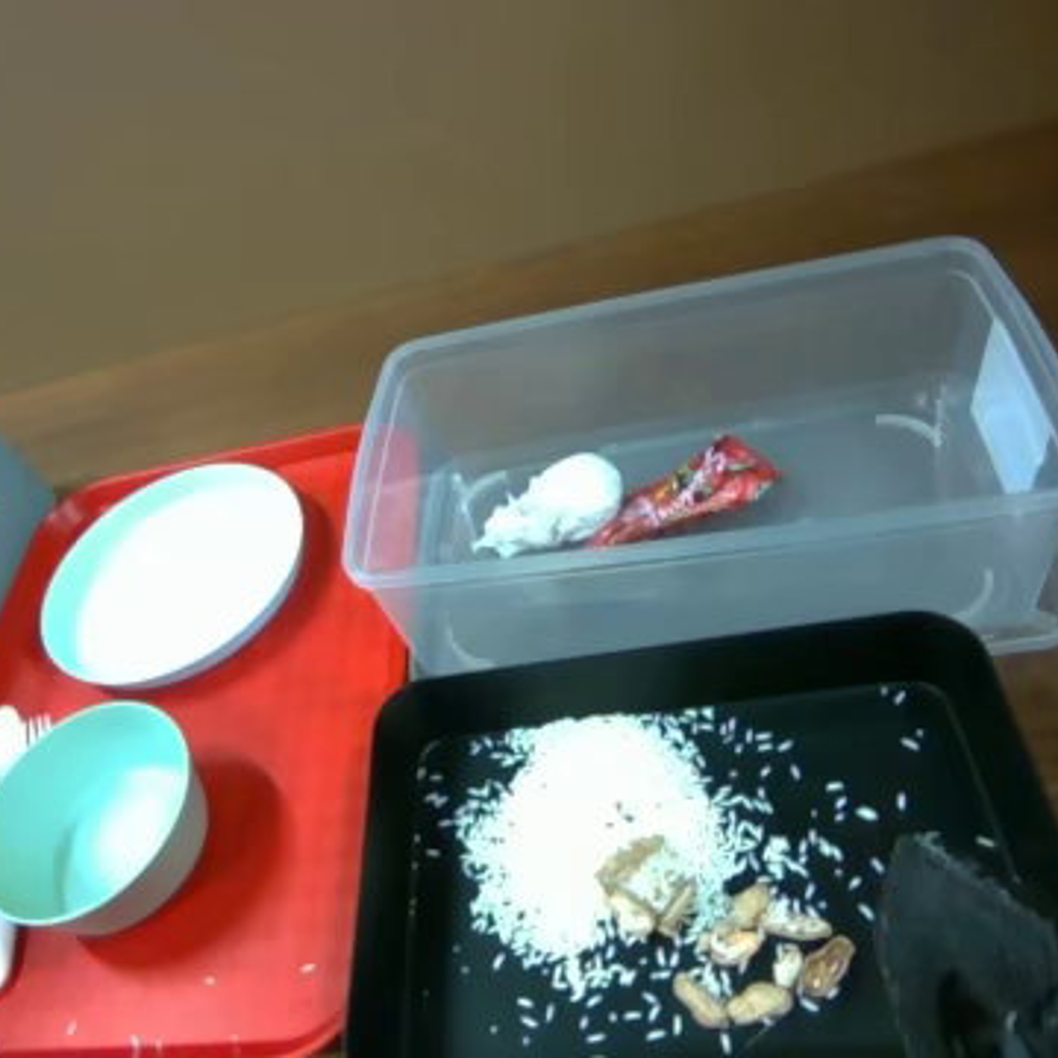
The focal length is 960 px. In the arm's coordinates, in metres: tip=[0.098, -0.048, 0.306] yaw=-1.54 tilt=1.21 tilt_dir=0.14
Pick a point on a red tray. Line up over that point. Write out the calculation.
Red tray: pixel (224, 980)
Where the gripper would land: below the picture
Error right in the picture ≈ -0.192 m
Error up in the picture ≈ 0.112 m
Picture right, in the arm's axes = (cos(yaw), sin(yaw)) = (cos(-1.54), sin(-1.54)) = (0.031, -1.000)
Picture up, in the arm's axes = (-sin(yaw), cos(yaw)) = (1.000, 0.031)
Move = error right × picture right + error up × picture up = -0.192 × (0.031, -1.000) + 0.112 × (1.000, 0.031) = (0.106, 0.195) m
New position = tip + move = (0.098, -0.048) + (0.106, 0.195) = (0.204, 0.147) m
Length of the move = √(0.106² + 0.195²) = 0.222 m
Lined up to begin with (within 0.02 m)? 0.222 ≥ 0.02, so no
